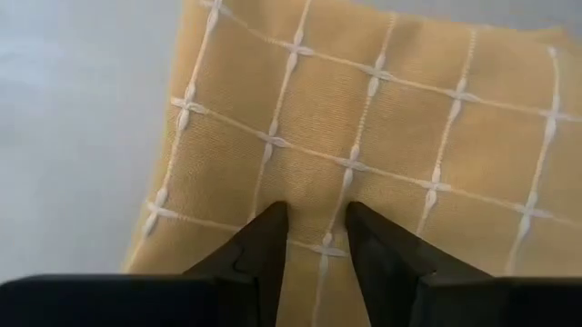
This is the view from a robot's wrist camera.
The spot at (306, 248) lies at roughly 4in from the camera.
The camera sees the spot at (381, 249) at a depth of 3in.
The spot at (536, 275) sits 4in from the camera.
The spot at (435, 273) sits 2in from the camera.
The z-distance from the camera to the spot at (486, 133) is 4in.
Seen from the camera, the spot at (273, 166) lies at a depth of 4in.
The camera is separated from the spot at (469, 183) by 4in.
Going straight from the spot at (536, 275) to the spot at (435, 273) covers 3in.
